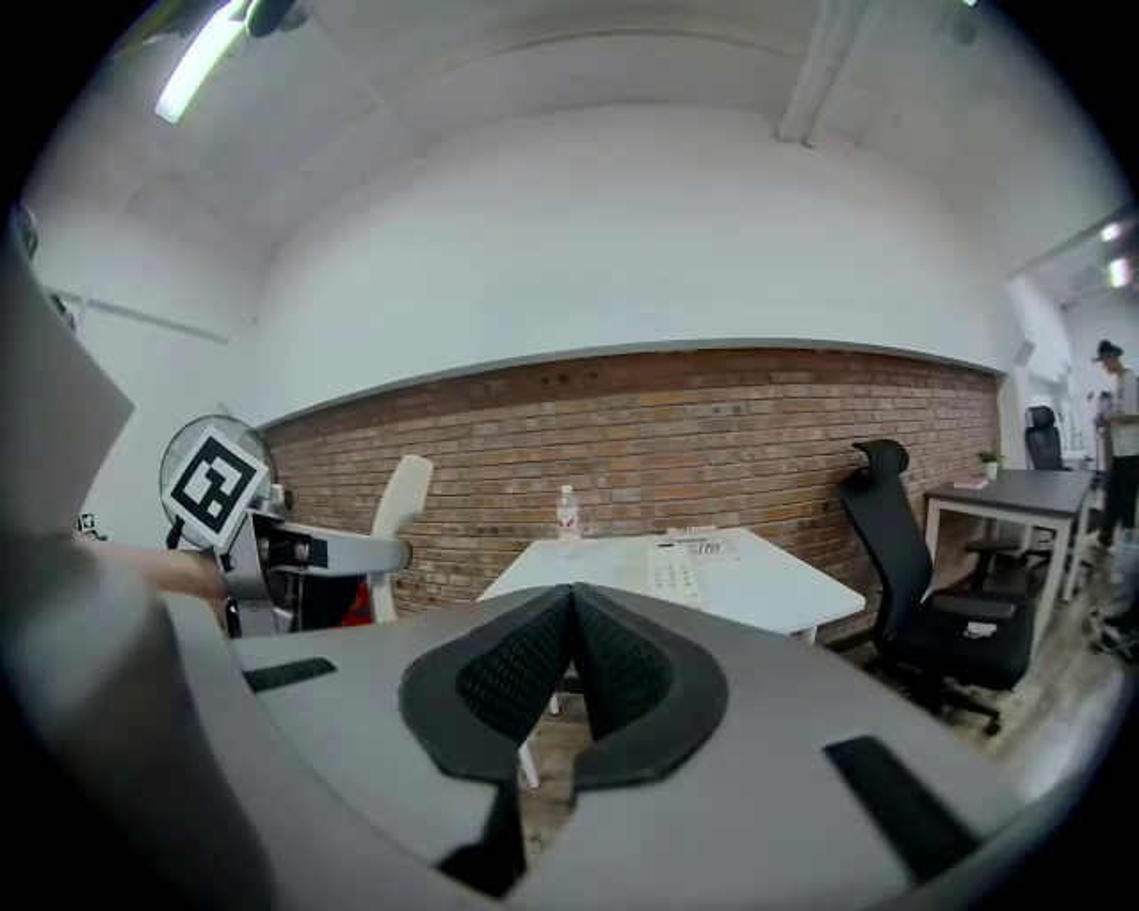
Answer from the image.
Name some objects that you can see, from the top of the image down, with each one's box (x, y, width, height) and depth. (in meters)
1. white plastic chair: [368, 456, 66, 167]; 0.207 m
2. clear plastic bottle: [557, 486, 23, 69]; 0.791 m
3. white calculator: [646, 546, 57, 63]; 0.546 m

